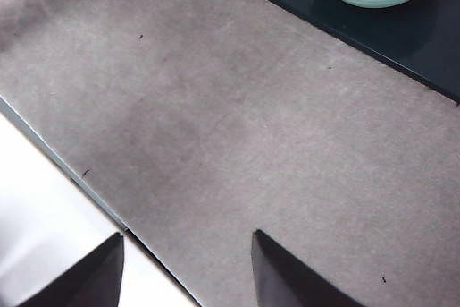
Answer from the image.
The dark tray located at (415,37) lies ahead of the gripper tips, along the gripper axis, by 250 mm.
The horizontal and vertical correction to target the dark tray located at (415,37) is 195 mm to the right and 36 mm up.
